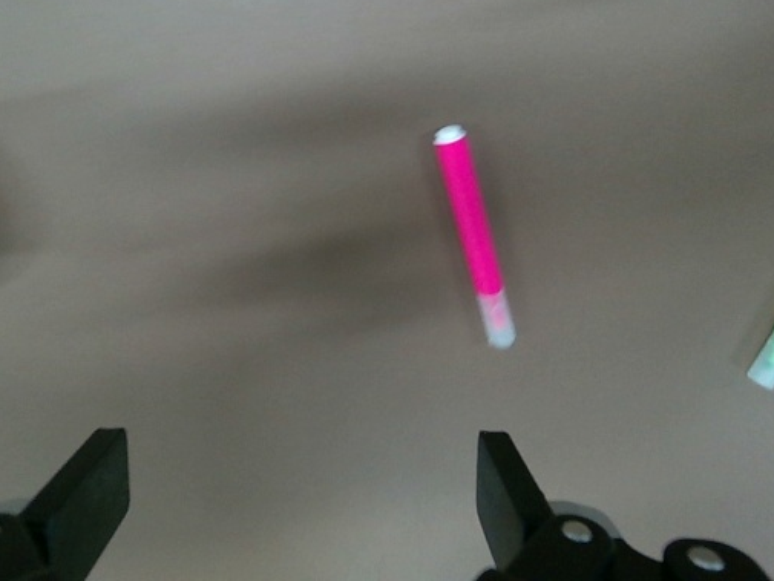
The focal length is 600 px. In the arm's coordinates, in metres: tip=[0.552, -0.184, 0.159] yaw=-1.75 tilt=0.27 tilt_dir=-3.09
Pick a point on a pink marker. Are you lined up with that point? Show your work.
Pink marker: at (451, 144)
Where the gripper would land: (302, 228)
Gap right in the image ≈ 0.078 m
Gap up in the image ≈ 0.045 m
Image right, in the arm's axes = (cos(yaw), sin(yaw)) = (cos(-1.75), sin(-1.75)) = (-0.178, -0.984)
Image up, in the arm's axes = (-sin(yaw), cos(yaw)) = (0.984, -0.178)
Move = gap right · image right + gap up · image up = 0.078 · (-0.178, -0.984) + 0.045 · (0.984, -0.178) = (0.030, -0.085) m
Target = tip + move = (0.552, -0.184) + (0.030, -0.085) = (0.582, -0.269) m
Distance to move = √(0.030² + (-0.085)²) = 0.090 m
Lined up (within 0.02 m)? 0.090 ≥ 0.02, so no
